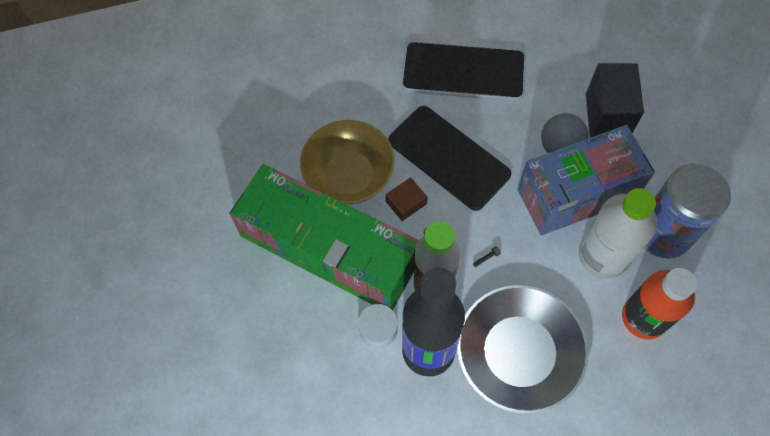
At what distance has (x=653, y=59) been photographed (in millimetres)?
1011

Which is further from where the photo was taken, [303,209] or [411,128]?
[411,128]

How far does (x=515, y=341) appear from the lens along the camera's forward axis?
857mm

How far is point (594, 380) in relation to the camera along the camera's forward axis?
84.3 cm

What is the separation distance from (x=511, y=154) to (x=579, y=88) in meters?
0.136

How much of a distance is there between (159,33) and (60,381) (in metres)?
0.478

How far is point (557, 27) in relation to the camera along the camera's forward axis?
1.035 metres

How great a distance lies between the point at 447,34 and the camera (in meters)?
1.034

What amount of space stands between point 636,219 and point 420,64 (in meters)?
0.374

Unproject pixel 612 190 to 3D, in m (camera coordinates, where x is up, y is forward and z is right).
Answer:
(0.031, 0.861, 0.257)

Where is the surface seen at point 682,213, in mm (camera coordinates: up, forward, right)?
(5, 793, 309)

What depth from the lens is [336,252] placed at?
0.833m

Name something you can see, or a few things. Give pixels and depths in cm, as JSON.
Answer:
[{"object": "bottle", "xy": [436, 251], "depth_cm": 75.3}, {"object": "plate", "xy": [523, 349], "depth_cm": 85.4}]

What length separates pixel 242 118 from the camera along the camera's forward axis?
0.985 meters

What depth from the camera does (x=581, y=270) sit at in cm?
89.4

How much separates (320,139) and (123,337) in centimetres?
32.7

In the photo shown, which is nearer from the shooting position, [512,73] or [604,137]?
[604,137]

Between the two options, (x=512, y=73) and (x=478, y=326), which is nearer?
(x=478, y=326)
